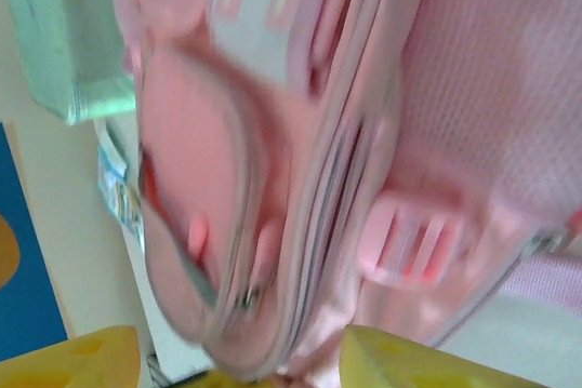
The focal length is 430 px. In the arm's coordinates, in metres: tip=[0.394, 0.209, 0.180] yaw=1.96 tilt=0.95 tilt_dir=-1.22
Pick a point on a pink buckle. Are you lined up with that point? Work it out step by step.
Pink buckle: pixel (414, 237)
Where the gripper would land if it went straight down: (465, 226)
Error right in the image: about -0.012 m
Error up in the image: about -0.007 m
Image right, in the arm's axes = (cos(yaw), sin(yaw)) = (cos(1.96), sin(1.96)) = (-0.379, 0.925)
Image up, in the arm's axes = (-sin(yaw), cos(yaw)) = (-0.925, -0.379)
Move = error right * image right + error up * image up = -0.012 * (-0.379, 0.925) + (-0.007) * (-0.925, -0.379) = (0.011, -0.008) m
New position = tip + move = (0.394, 0.209) + (0.011, -0.008) = (0.405, 0.201) m
Distance to move = sqrt(0.011^2 + (-0.008)^2) = 0.014 m
Lined up (within 0.02 m)? 0.014 < 0.02, so yes
